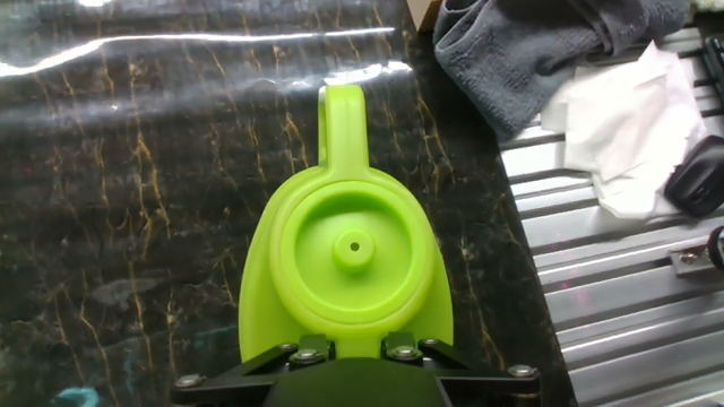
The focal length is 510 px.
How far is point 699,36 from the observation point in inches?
25.48

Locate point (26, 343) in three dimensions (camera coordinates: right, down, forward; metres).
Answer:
(-0.298, 0.127, 0.451)

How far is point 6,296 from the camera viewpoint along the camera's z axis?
0.457 metres

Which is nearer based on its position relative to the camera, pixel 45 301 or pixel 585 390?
pixel 45 301

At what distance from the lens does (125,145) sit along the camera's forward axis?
1.659 feet

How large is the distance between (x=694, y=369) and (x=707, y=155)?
23.2cm

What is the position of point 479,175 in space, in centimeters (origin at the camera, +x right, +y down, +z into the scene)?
(12.4, -2.5, 55.5)

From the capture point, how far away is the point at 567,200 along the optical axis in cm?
56.5

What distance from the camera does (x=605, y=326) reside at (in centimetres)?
53.8

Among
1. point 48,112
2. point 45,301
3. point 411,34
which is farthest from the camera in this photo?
point 411,34

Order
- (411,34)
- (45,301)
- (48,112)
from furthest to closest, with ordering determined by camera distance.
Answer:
1. (411,34)
2. (48,112)
3. (45,301)

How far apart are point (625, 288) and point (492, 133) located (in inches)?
8.58

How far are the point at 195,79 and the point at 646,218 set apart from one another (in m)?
0.514

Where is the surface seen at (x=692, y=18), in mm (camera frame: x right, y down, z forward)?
(418, -230, 652)

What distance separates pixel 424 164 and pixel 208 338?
277 millimetres

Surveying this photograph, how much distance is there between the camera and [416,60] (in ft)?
1.898

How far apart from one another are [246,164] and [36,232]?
19.9cm

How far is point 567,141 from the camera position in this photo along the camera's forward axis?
573 mm

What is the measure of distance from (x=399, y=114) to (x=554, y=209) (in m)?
0.199

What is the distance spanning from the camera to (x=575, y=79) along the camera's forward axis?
0.597m

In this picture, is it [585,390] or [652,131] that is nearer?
[585,390]

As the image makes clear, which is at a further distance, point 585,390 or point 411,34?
point 411,34

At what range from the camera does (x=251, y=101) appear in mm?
537
